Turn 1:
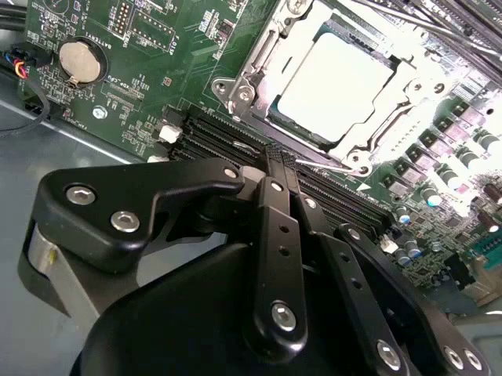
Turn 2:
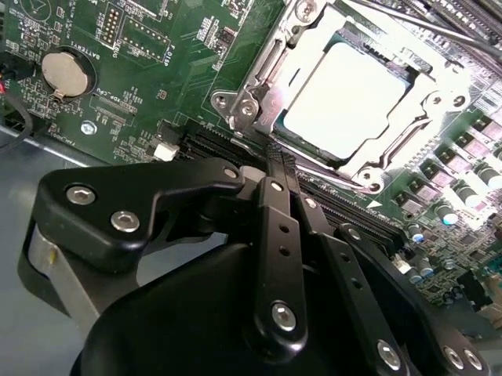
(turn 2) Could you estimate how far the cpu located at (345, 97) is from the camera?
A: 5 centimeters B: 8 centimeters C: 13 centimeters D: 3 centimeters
C
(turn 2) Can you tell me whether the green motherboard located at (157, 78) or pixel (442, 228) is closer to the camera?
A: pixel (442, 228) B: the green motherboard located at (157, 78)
B
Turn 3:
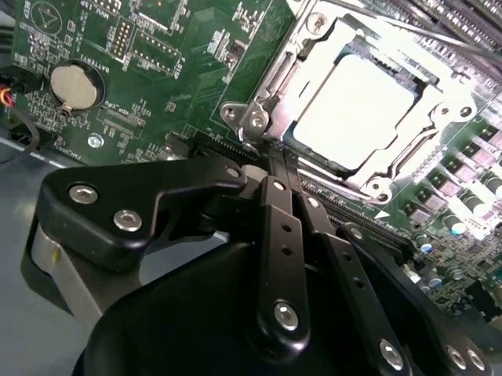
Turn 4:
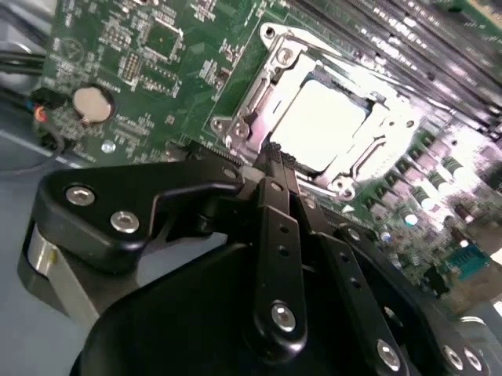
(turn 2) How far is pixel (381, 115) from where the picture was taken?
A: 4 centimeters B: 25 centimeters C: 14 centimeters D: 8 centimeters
C
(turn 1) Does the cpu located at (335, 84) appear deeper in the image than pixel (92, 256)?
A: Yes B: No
A
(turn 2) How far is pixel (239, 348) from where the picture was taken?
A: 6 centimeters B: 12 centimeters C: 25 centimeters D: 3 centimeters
A
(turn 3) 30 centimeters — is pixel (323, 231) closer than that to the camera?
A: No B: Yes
B
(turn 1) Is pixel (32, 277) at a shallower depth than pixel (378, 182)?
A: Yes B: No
A
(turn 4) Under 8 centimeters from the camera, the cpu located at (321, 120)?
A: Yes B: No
B
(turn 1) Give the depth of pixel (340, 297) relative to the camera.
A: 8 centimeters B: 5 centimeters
A
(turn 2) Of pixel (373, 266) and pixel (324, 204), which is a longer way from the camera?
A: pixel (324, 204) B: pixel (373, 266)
A
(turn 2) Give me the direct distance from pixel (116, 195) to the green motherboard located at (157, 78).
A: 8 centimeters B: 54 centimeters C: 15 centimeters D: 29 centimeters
A
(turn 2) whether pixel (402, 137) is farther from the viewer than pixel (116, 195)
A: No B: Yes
B
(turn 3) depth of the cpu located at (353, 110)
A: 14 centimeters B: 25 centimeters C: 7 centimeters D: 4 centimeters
A
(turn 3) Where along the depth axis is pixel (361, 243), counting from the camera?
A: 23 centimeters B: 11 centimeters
B
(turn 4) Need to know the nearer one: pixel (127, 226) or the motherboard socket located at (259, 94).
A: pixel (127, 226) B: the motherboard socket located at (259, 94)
A
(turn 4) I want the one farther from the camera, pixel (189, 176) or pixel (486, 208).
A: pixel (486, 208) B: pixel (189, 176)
A
